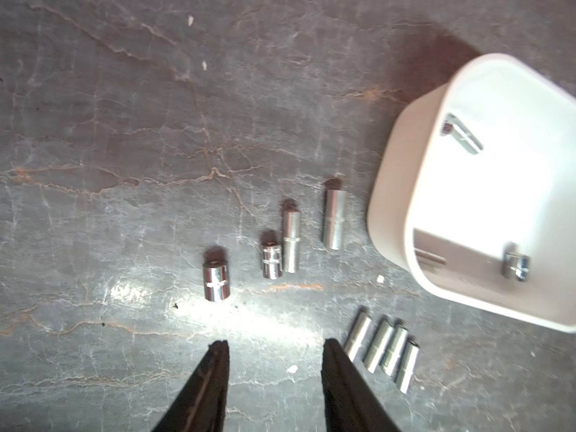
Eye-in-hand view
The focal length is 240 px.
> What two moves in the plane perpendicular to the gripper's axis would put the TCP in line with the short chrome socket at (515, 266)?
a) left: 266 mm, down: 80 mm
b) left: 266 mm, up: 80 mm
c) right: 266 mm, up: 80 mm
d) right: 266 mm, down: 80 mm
d)
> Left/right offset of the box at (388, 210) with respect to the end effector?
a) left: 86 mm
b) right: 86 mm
b)
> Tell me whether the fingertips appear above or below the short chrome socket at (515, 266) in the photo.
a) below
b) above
a)
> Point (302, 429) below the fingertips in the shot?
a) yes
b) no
a)
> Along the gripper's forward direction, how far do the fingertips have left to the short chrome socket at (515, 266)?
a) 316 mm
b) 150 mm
b)
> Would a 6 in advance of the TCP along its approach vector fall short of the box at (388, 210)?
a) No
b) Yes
a)
